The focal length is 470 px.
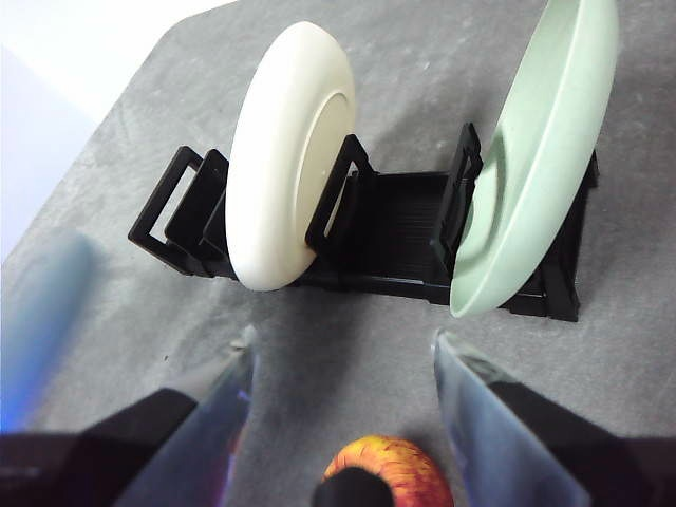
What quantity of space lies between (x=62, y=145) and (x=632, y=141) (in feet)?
2.90

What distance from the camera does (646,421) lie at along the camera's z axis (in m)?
0.26

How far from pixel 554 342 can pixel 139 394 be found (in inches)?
14.89

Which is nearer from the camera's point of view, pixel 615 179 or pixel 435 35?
pixel 615 179

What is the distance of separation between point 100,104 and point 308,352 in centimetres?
76.1

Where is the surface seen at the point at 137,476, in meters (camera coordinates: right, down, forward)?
(-0.030, 0.033, 0.069)

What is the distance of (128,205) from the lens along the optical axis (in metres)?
0.67

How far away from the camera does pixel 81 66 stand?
89.1 centimetres

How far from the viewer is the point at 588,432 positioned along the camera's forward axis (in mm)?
81

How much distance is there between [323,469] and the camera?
1.100 ft

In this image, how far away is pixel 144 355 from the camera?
1.618ft

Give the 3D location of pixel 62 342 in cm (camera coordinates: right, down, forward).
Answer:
(-34.0, 10.9, 57.5)

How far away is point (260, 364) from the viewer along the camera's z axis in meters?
0.41

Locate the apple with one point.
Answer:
(386, 469)

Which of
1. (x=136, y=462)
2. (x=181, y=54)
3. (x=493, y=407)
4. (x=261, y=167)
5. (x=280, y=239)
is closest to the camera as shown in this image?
(x=136, y=462)

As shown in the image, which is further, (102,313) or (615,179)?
(102,313)

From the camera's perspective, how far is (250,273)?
312 millimetres

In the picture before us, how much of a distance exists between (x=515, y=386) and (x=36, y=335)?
676mm
